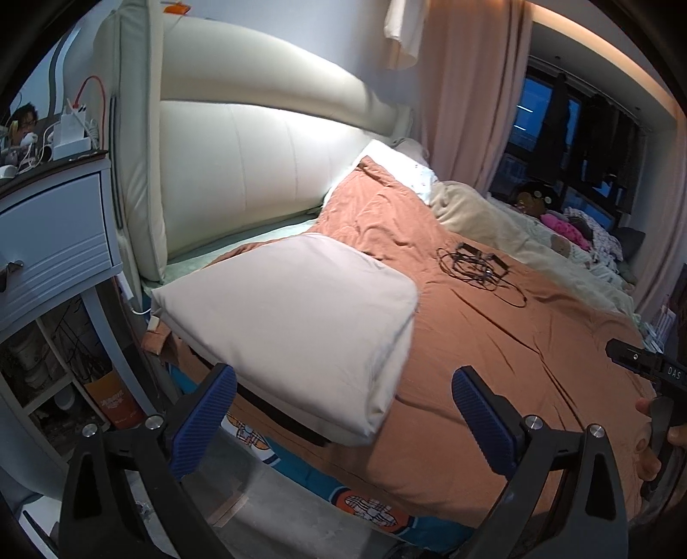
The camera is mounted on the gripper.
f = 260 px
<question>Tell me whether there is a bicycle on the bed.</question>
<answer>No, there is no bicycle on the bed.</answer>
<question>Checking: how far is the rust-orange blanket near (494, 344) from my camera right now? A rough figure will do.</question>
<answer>0.56 meters, roughly.</answer>
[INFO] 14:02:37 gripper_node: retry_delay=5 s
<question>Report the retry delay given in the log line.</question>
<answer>The retry delay is 5 s.</answer>
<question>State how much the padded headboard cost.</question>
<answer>I can't tell the headboard's price from a photo.</answer>
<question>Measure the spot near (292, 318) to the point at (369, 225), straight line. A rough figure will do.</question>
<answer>That's roughly 0.63 meters.</answer>
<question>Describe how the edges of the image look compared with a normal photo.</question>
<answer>The view is curved by a wide-angle lens, with dark rounded corners.</answer>
